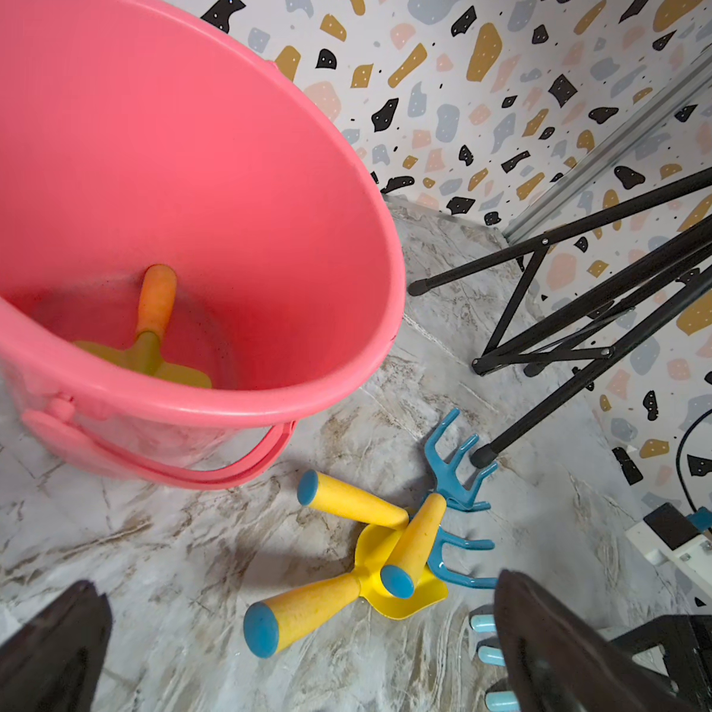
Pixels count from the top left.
The gripper's remaining advance to be level with the trowel near (156, 308) is 8in.
You point straight at the trowel near (156, 308) after moving 4in to the left and 0in up.
